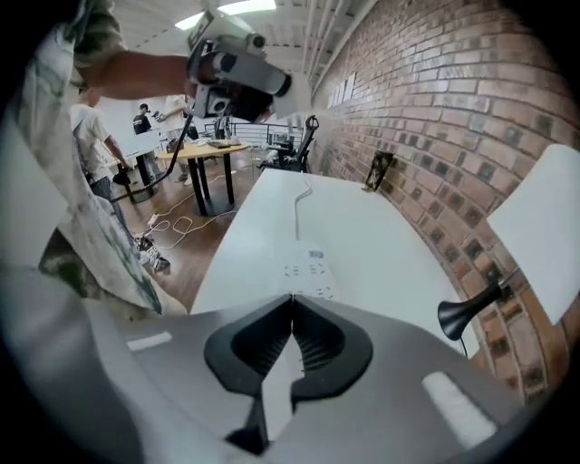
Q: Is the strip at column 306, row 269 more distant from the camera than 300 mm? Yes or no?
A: No.
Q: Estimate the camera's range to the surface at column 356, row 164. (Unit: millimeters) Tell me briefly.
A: I'd estimate 938 mm.
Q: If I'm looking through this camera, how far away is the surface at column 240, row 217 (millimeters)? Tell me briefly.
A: Roughly 334 mm from the viewpoint.
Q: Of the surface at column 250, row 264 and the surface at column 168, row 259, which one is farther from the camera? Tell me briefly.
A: I think the surface at column 168, row 259.
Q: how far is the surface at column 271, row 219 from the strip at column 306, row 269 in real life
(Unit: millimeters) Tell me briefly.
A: That's roughly 165 mm.
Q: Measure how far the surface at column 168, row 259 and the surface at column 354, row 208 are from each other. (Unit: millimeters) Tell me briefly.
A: The distance is about 1503 mm.
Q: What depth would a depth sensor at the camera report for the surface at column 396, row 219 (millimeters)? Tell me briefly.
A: It's roughly 439 mm from the lens.
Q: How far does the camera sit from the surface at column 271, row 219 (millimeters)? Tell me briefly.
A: Maybe 341 mm.
